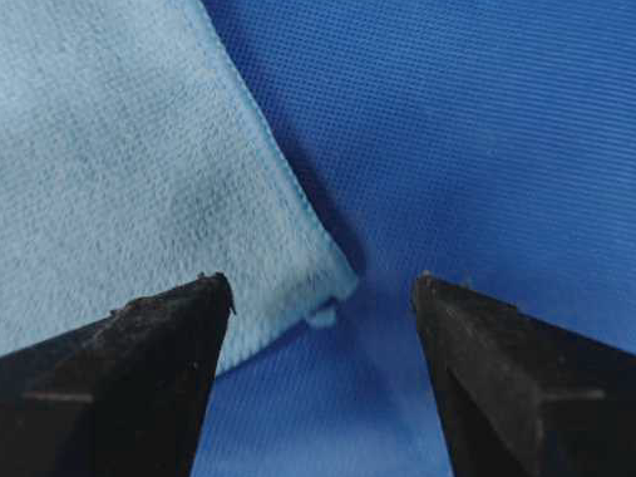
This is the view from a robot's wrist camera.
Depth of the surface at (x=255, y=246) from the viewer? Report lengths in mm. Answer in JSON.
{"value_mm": 186}
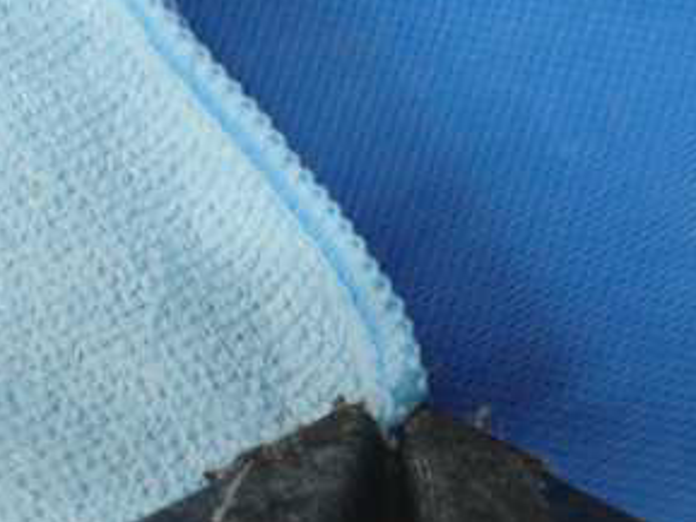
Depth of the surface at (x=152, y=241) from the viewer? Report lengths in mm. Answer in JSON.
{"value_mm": 175}
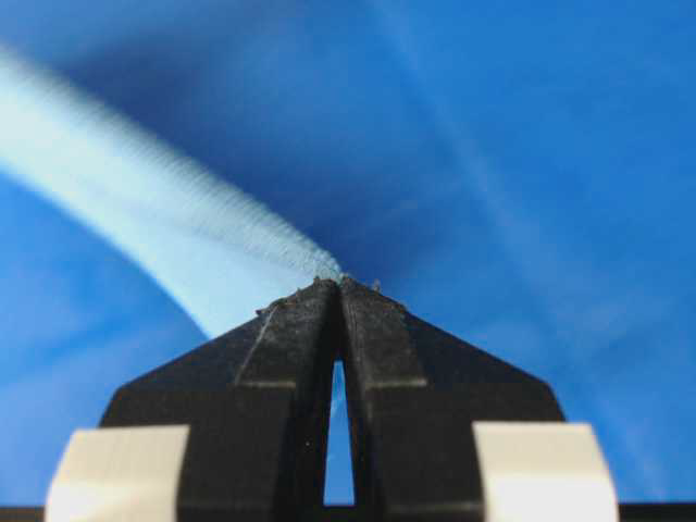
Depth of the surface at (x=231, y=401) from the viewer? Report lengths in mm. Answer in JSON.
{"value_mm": 80}
